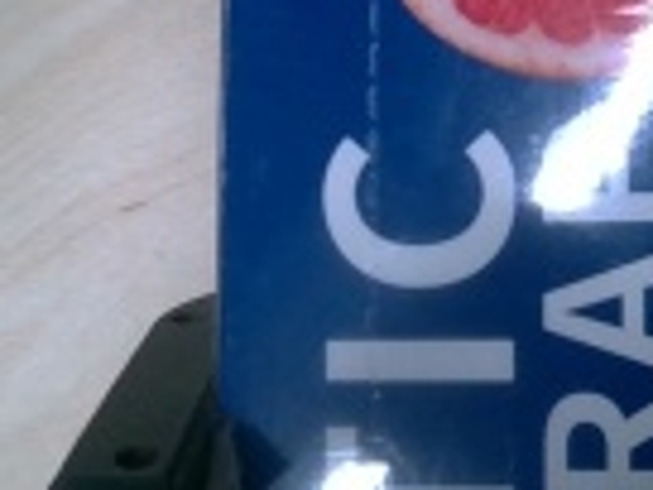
- Q: distance between the box @ 516,319 and pixel 290,401?
- 0.015 m
- How far away does the box @ 516,319 sit from the point where this was shot?
- 0.066 m
- Estimate the distance between the camera and pixel 319,175.
- 0.069 m
